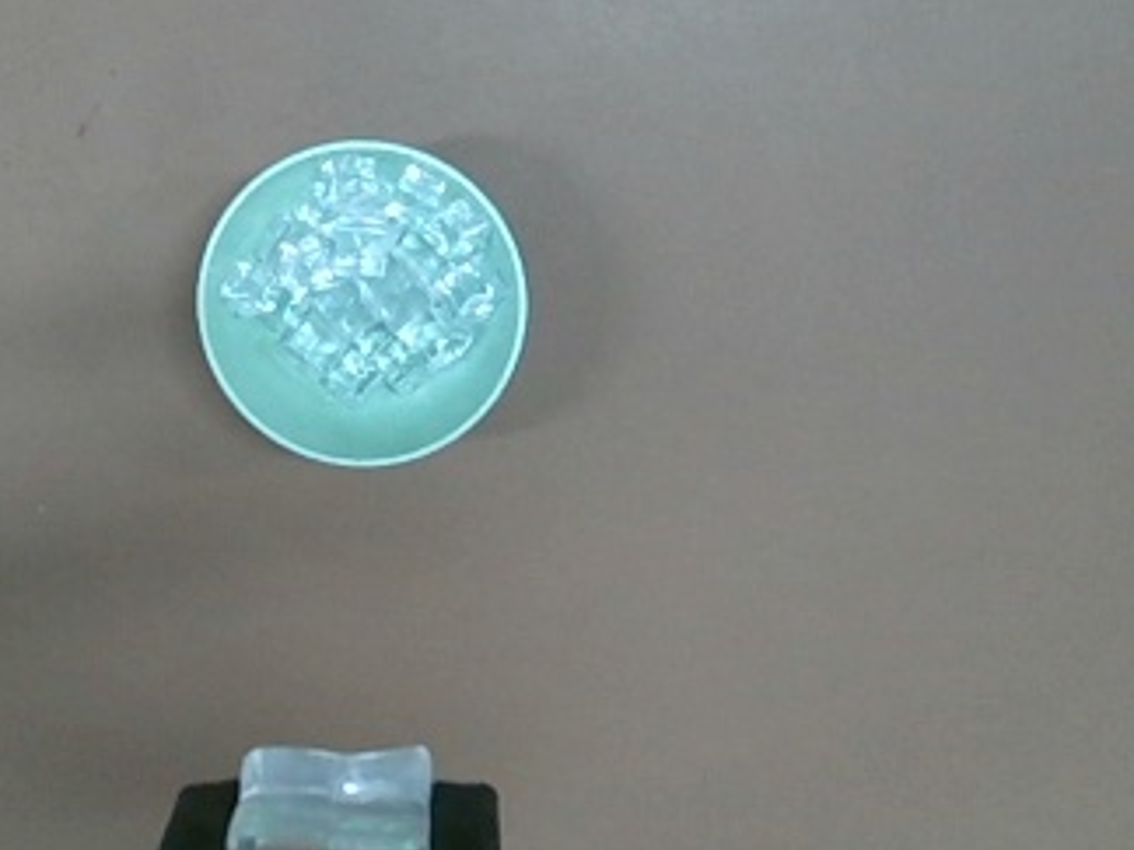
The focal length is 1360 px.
Q: Estimate depth: the ice.
A: From the lens, the ice is about 0.572 m away.
Q: How wide should I open the fingers to get around the ice?
A: To grasp the ice, the gripper must open about 0.093 m.
